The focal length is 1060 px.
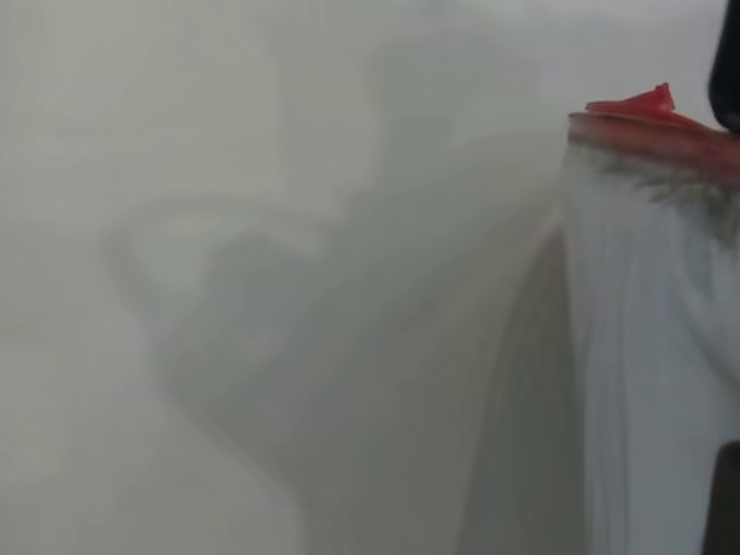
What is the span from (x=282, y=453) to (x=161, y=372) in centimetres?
3.9

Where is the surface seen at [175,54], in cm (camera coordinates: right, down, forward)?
(-6.2, -7.1, 34.1)

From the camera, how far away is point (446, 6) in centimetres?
38.5

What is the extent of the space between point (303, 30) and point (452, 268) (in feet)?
0.34

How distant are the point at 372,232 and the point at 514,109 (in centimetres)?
7.9

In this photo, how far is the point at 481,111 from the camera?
0.36 m

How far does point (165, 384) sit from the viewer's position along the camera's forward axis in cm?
28.0

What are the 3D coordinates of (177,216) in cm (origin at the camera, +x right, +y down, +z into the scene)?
(-5.6, -1.8, 30.9)

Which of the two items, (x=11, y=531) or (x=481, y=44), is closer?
(x=11, y=531)

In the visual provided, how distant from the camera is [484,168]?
345 millimetres

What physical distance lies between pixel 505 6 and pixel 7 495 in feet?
0.81

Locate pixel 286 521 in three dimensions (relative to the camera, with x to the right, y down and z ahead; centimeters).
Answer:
(-2.1, 6.2, 26.9)

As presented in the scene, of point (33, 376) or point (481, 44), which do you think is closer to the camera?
point (33, 376)

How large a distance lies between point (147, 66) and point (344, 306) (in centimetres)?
10.3

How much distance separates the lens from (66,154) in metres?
0.31

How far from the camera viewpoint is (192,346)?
0.944ft

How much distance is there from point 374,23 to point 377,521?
18.0 centimetres

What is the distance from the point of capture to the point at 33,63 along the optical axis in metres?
0.33

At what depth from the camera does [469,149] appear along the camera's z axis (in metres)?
0.35

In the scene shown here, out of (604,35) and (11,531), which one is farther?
(604,35)

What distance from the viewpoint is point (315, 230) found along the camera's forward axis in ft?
1.04
